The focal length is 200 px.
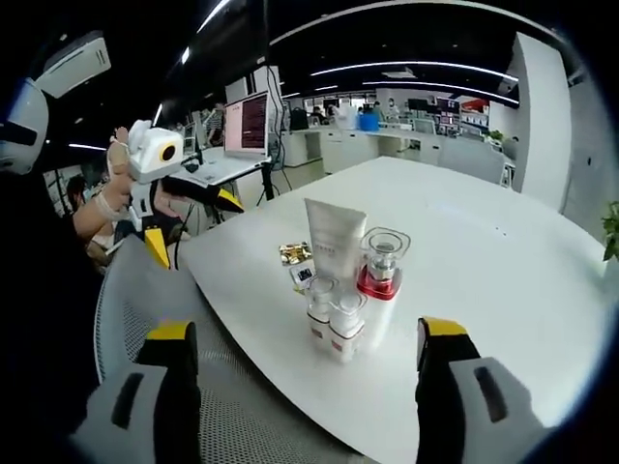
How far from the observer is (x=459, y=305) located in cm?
24.5

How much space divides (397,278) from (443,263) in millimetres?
251

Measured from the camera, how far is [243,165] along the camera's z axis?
609mm

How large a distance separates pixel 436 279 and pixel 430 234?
151 millimetres

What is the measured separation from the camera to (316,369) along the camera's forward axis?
210 mm

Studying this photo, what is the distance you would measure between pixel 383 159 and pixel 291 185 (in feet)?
6.479

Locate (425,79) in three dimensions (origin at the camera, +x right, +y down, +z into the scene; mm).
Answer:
(2999, -3881, 3483)

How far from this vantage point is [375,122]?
251.8cm

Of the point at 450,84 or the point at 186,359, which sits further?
the point at 450,84

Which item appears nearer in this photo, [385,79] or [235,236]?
[235,236]

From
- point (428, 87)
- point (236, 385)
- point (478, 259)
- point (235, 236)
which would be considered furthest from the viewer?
point (428, 87)

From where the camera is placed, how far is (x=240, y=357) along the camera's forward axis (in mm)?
233

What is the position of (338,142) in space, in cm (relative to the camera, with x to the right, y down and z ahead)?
(44.2, -130.3, 278.4)

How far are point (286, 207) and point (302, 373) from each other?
1.572 ft

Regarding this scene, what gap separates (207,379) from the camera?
18.5 cm

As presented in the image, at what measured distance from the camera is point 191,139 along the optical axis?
1.217m

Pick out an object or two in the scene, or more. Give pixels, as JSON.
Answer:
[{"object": "white table", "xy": [502, 279]}]

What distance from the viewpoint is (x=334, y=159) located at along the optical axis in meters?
2.991
